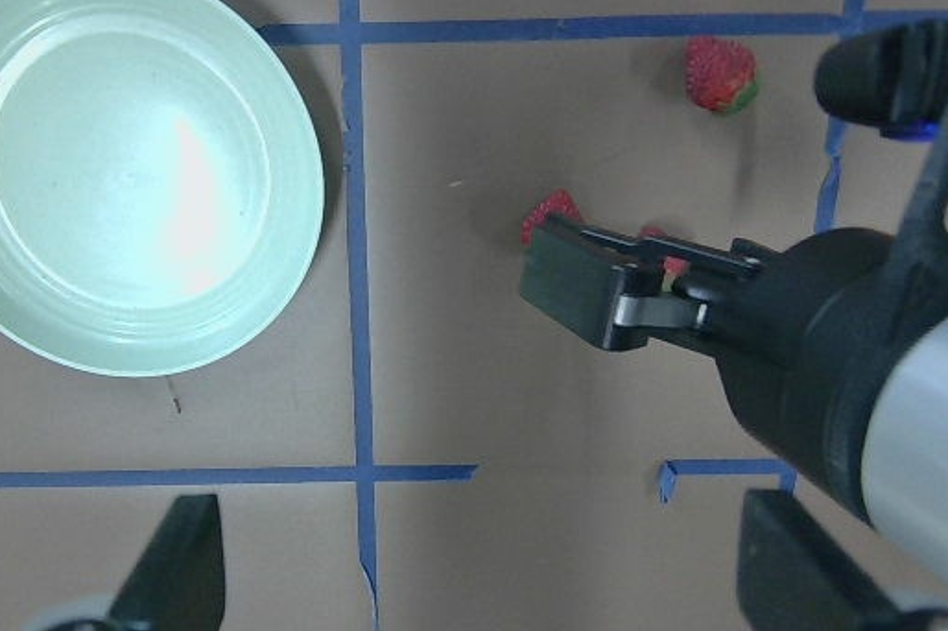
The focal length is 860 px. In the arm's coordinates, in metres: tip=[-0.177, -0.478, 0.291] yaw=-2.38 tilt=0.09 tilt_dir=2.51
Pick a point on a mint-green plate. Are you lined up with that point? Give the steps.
Mint-green plate: pixel (113, 154)
Where the gripper would land: (442, 213)
Offset right in the image ~ -0.161 m
Offset up in the image ~ 0.034 m
Image right, in the arm's axes = (cos(yaw), sin(yaw)) = (cos(-2.38), sin(-2.38)) = (-0.724, -0.690)
Image up, in the arm's axes = (-sin(yaw), cos(yaw)) = (0.690, -0.724)
Move = offset right * image right + offset up * image up = -0.161 * (-0.724, -0.690) + 0.034 * (0.690, -0.724) = (0.140, 0.086) m
New position = tip + move = (-0.177, -0.478) + (0.140, 0.086) = (-0.037, -0.392) m
Distance to move = sqrt(0.140**2 + 0.086**2) = 0.164 m
Lined up (within 0.02 m)? 0.164 >= 0.02, so no
